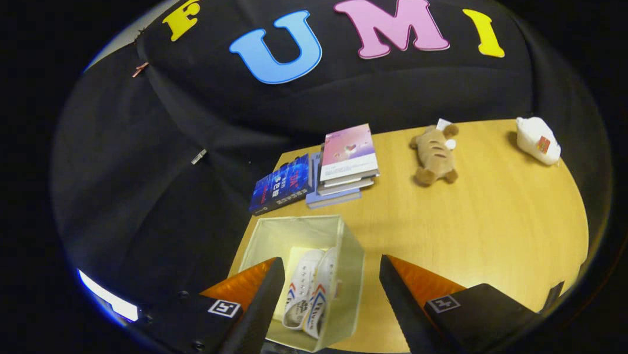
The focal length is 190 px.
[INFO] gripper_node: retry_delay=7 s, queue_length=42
**Question:** Measure pixel (263, 238) to the spot @ (480, 230), straight line. (Unit: centimetres) No need to be exact.
**Answer:** 50

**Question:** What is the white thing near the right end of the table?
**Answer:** A white plush toy.

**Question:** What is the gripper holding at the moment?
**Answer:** Nothing; its fingers are open.

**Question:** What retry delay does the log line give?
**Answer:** The log line gives a retry delay of 7 s.

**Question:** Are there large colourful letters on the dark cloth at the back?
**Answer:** Yes, there are large colourful letters on the dark cloth.

